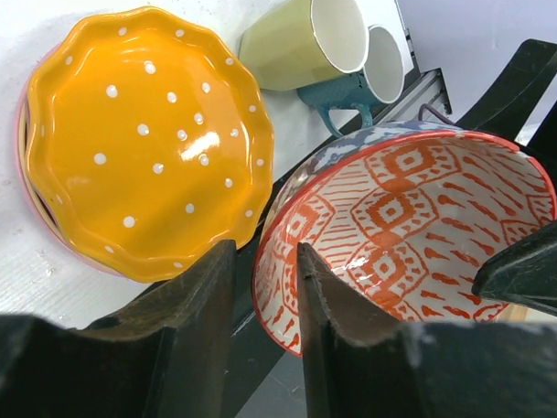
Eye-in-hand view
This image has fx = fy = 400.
- To the gripper's fingertips, which is closer: the patterned bowl located at (433, 196) or the orange dotted plate located at (151, 143)?
- The patterned bowl.
- Which way must the patterned bowl located at (433, 196) move to reach the pale-yellow mug, left or right?
- Left.
- Relative to where the pale-yellow mug is in the frame, is the patterned bowl located at (433, 196) up or down?
- Down.
- If the gripper picked up the patterned bowl located at (433, 196), would it bring it closer to the camera or farther from the camera to place it at the pale-yellow mug?
- Farther.
